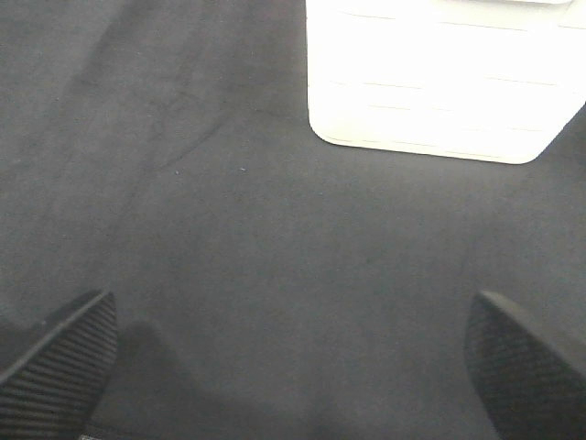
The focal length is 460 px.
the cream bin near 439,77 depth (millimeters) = 336
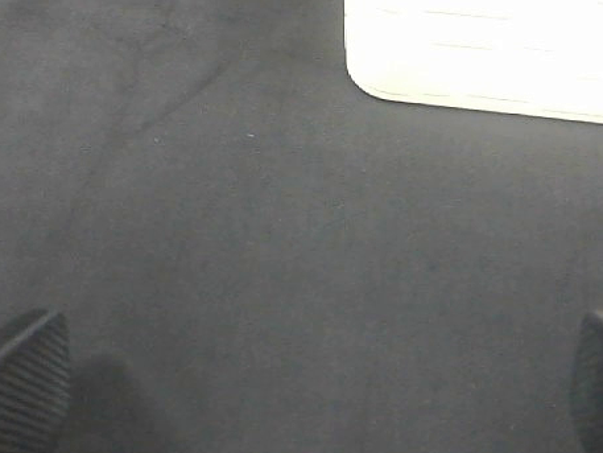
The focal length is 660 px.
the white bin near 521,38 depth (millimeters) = 348
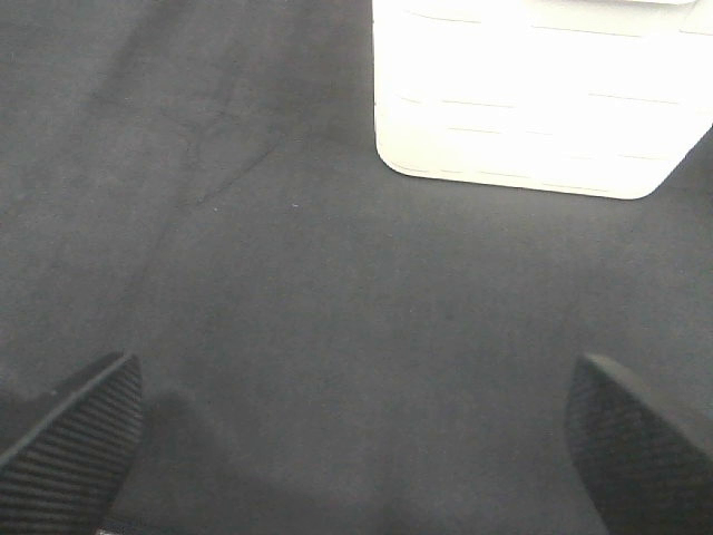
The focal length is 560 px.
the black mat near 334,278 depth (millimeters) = 366
